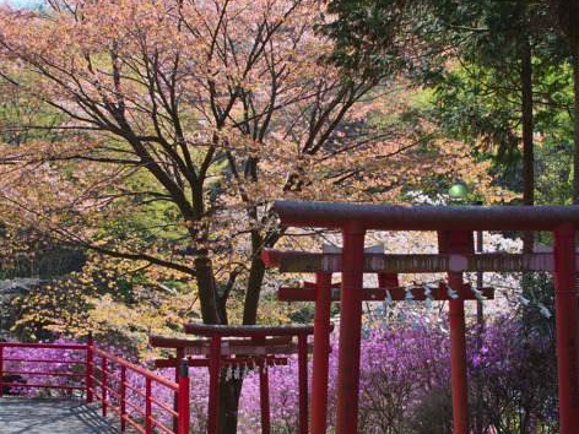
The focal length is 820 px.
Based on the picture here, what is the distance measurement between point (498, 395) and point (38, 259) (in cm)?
1948

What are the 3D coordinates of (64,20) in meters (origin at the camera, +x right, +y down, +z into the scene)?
(-3.15, -2.74, 11.62)

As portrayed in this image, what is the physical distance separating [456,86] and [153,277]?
6158mm

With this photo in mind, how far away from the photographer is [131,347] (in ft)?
66.3

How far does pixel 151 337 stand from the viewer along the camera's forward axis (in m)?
11.2

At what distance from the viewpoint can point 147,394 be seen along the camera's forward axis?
9.50 metres

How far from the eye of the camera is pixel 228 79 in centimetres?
1213

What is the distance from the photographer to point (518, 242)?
1705cm

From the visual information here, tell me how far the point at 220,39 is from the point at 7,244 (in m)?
5.94

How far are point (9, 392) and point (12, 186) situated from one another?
359 inches

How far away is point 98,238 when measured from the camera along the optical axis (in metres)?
13.9

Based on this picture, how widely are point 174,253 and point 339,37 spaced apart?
20.5 ft

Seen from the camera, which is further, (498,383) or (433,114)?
(433,114)

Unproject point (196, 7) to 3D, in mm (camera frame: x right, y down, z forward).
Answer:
(-1352, -3025, 12130)

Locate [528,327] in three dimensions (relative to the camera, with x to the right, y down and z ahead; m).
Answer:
(2.51, 1.17, 8.60)

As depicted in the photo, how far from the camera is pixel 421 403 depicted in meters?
11.3

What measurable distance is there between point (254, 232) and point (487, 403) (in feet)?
14.2

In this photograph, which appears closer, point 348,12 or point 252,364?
point 348,12

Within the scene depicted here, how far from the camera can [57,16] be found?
42.4ft

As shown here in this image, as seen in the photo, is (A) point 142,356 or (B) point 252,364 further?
(A) point 142,356

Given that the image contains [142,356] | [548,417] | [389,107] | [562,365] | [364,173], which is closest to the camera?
[562,365]

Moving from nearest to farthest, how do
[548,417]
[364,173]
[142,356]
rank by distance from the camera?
[548,417]
[364,173]
[142,356]

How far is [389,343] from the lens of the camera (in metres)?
13.0
